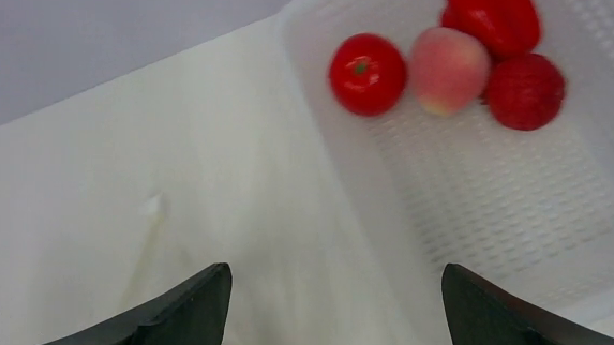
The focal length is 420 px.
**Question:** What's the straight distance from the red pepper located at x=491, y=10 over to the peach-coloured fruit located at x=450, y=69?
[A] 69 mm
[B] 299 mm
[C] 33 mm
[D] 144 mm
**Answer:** [A] 69 mm

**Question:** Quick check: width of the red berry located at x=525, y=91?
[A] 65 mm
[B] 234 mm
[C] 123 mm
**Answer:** [A] 65 mm

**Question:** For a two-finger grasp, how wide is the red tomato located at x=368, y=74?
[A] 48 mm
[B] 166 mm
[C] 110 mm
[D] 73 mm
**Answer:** [D] 73 mm

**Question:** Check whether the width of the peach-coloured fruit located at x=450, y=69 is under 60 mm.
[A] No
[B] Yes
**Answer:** [A] No

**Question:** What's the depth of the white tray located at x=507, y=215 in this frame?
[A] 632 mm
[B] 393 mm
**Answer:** [B] 393 mm

